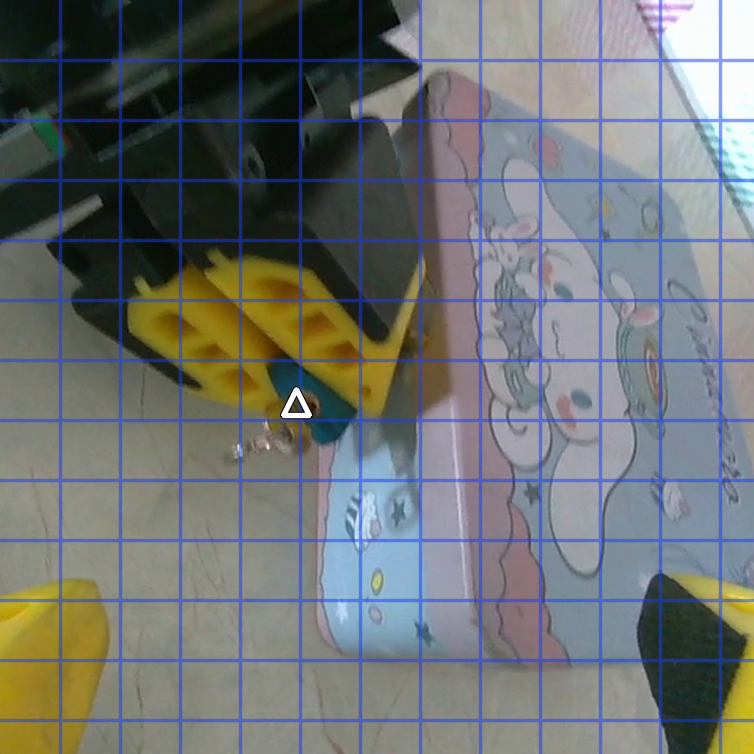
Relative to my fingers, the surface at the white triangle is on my left.
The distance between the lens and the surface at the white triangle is 14.5cm.
